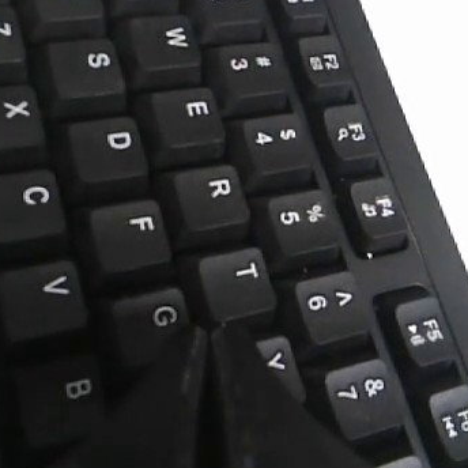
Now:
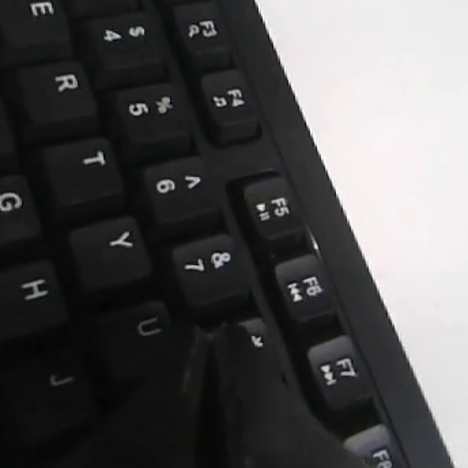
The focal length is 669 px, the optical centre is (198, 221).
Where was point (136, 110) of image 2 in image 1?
[288, 219]
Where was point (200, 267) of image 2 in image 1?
[353, 394]
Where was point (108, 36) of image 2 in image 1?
[259, 138]
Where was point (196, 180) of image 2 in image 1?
[347, 297]
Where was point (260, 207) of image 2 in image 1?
[412, 329]
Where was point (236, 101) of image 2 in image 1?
[385, 211]
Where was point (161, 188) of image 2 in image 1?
[312, 305]
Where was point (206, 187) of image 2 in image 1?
[357, 304]
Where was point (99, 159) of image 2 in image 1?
[252, 272]
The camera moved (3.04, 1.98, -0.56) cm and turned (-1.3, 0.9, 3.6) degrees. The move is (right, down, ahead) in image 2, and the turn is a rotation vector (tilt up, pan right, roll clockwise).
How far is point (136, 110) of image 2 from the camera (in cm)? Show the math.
Match in image 1: (288, 219)
Lens distortion: small
Corrected for the turn = (288, 219) rotated by (1.3, -0.9, -3.6) degrees = (277, 199)
Shift in x = 277 - 136 = 141 px
Pixels from centre = 277 - 198 = 79 px
Depth = (focal length * move right - pixels from centre * move ahead) / shift = (669 * 3.04 - 79 * (-0.56)) / 141 = (2033.76 - (-44.24)) / 141 = 2078 / 141 = 14.7 cm
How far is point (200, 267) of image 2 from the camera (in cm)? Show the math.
Match in image 1: (353, 394)
Lens distortion: small
Corrected for the turn = (353, 394) rotated by (1.3, -0.9, -3.6) degrees = (351, 368)
Shift in x = 351 - 200 = 151 px
Pixels from centre = 351 - 198 = 153 px
Depth = (focal length * move right - pixels from centre * move ahead) / shift = (669 * 3.04 - 153 * (-0.56)) / 151 = (2033.76 - (-85.68)) / 151 = 2119.44 / 151 = 14.0 cm
